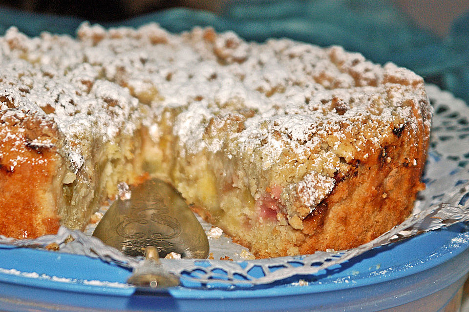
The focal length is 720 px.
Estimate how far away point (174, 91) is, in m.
0.40
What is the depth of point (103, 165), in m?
0.37
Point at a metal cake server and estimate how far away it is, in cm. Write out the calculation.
Position in the image: (153, 231)
Edge pixels: (118, 198), (205, 258)
Span in pixels = √((205 − 118)² + (258 − 198)²) = 106 px
Physical span ≈ 5.0 cm
Depth = focal length × physical span ÷ span in pixels = 720 × 5.0 ÷ 106 = 34.0 cm
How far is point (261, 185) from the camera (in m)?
0.34
